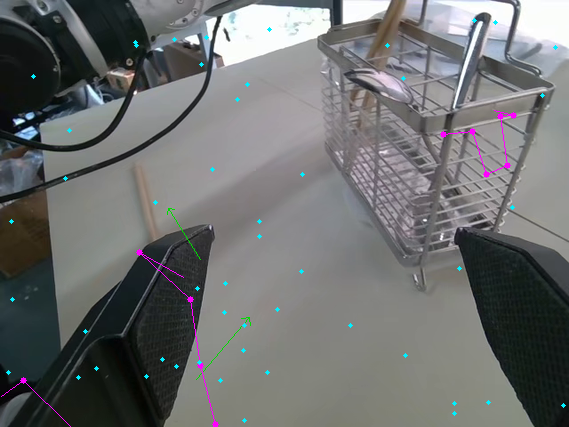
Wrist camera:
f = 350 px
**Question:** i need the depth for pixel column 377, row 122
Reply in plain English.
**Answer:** Estimated at 9.6 inches.

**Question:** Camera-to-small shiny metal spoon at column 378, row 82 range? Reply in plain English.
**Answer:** About 8.3 inches.

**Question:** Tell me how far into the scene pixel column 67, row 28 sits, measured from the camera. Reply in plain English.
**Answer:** About 9.7 inches from the camera.

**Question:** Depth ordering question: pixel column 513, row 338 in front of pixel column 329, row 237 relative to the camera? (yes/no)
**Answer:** Yes

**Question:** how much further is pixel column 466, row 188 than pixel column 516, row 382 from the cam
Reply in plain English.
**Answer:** My estimate is 8.9 inches.

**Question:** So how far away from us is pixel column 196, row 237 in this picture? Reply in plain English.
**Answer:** The camera is 3.5 inches from pixel column 196, row 237.

